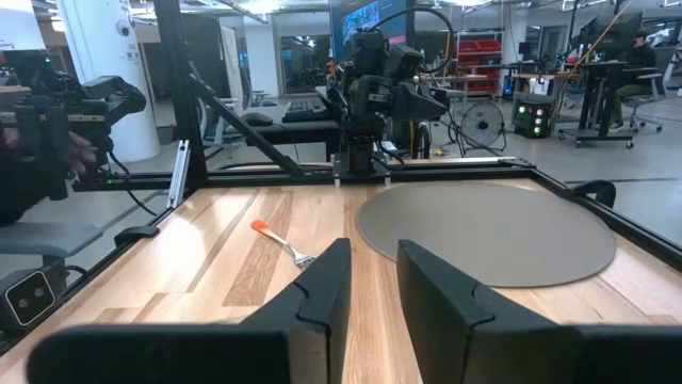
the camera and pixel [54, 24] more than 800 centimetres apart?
no

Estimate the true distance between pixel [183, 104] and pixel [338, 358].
approx 72.2 centimetres

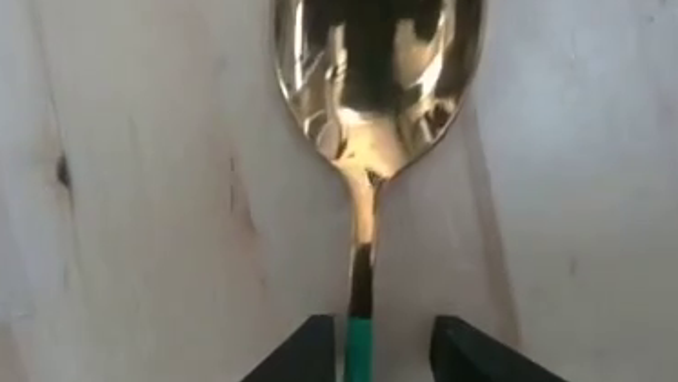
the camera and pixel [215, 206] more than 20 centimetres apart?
no

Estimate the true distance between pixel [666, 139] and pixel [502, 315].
approx 3.7 centimetres

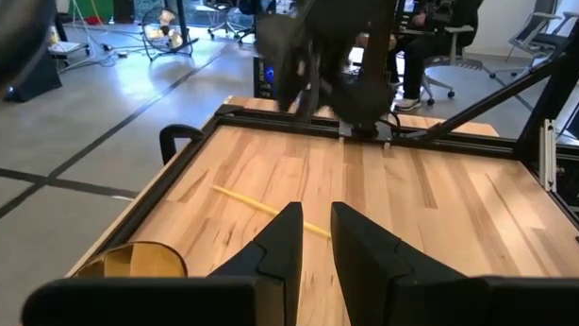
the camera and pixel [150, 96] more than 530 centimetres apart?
no

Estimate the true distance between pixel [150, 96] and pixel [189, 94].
approx 36.0 centimetres

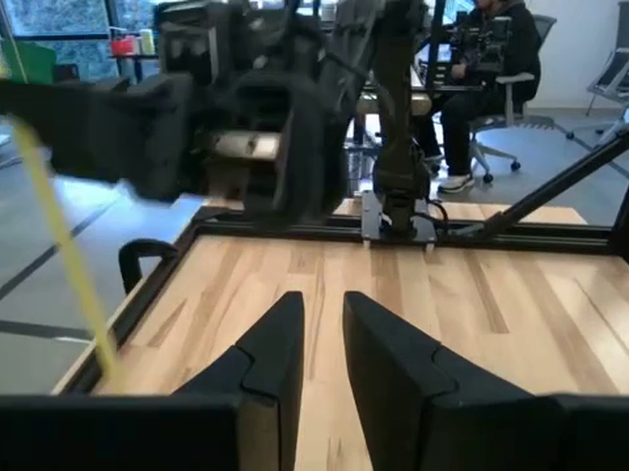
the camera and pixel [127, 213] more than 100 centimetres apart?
yes

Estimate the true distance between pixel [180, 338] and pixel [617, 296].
approx 61.7 centimetres

